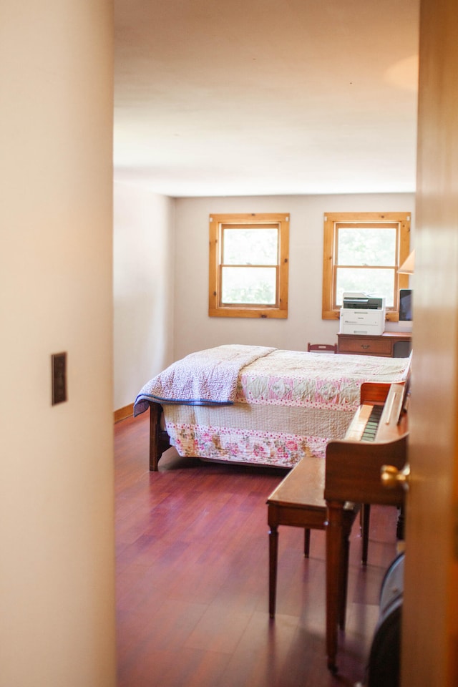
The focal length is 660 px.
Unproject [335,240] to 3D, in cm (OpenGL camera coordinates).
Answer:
(122, 119, -751)

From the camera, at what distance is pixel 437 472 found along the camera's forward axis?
39.8 inches

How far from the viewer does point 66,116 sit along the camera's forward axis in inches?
64.1

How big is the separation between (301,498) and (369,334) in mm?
4378

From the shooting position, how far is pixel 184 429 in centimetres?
487

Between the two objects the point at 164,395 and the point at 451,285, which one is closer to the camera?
the point at 451,285

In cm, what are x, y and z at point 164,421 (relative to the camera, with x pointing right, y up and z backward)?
(-49, -59, -494)

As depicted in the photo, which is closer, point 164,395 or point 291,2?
point 291,2

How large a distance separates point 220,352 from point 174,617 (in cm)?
297

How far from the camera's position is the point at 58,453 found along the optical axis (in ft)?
5.37

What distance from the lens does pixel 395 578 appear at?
2.11m

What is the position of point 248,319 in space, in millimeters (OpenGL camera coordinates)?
(235, 286, -7824)

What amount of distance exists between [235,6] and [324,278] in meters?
5.29

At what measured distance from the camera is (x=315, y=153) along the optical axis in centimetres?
507

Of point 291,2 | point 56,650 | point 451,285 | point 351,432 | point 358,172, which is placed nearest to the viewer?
point 451,285

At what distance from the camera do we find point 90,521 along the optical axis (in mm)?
1816

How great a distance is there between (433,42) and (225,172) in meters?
4.88

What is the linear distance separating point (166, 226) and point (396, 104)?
4484 millimetres

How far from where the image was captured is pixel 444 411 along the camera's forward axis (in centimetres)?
97

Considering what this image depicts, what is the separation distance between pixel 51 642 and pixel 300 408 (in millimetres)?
3175

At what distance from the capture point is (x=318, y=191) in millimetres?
7219

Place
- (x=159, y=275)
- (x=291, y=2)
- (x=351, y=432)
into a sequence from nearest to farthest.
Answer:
(x=291, y=2) < (x=351, y=432) < (x=159, y=275)

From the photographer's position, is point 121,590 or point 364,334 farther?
point 364,334
